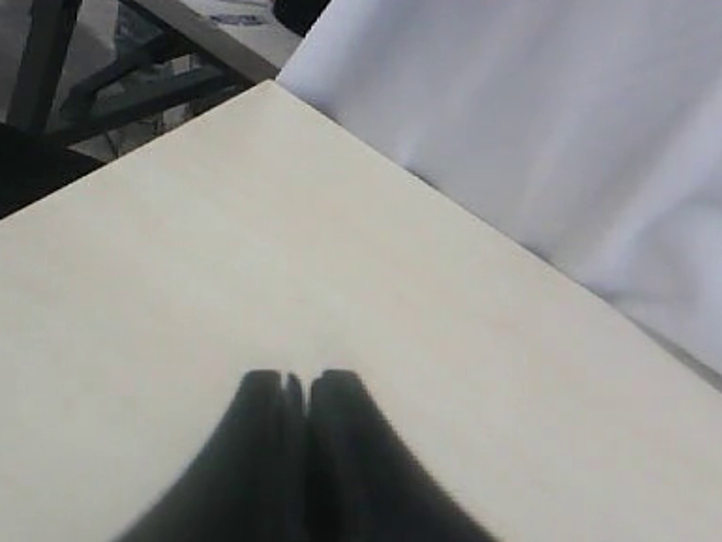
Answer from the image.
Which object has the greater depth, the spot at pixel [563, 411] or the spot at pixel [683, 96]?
the spot at pixel [683, 96]

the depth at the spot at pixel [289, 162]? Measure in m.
around 0.642 m

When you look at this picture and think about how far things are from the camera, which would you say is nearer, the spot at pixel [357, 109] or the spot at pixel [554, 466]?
the spot at pixel [554, 466]

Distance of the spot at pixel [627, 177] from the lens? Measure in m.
around 0.677 m

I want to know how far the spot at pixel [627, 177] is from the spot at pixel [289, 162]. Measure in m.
around 0.244 m

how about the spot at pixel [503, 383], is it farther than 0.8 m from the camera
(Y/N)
N

